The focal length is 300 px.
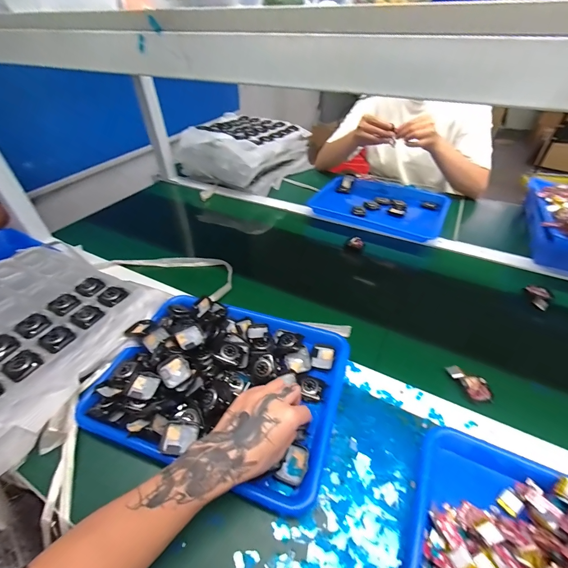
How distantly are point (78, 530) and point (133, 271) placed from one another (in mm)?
490

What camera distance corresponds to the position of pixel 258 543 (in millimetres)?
319

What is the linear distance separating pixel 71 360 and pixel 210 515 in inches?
11.11

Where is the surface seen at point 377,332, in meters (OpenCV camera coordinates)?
(0.167, 0.086, 0.537)

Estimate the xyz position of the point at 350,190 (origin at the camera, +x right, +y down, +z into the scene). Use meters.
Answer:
(0.198, -0.278, 0.888)

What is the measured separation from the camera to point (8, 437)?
36.9cm

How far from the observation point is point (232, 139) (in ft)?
2.858

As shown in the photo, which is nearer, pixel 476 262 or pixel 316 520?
pixel 316 520

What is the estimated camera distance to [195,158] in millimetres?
942

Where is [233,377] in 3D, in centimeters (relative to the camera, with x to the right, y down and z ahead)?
(-7.2, 13.5, 43.3)

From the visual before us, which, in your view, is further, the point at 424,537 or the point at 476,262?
the point at 476,262

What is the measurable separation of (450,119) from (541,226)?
44.8 centimetres

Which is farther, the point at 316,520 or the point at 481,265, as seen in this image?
the point at 481,265

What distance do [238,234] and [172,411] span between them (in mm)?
955

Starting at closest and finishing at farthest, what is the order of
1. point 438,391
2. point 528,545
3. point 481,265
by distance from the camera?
point 528,545
point 438,391
point 481,265

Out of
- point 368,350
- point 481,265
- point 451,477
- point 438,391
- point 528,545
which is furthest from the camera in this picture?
point 481,265

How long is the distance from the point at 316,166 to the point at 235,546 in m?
1.045

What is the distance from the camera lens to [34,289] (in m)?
0.531

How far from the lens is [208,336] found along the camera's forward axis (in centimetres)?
46.7

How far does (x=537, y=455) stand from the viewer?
0.363 metres

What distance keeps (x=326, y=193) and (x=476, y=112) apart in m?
0.476

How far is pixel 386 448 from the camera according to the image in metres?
0.384

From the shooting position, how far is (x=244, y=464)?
0.980 feet
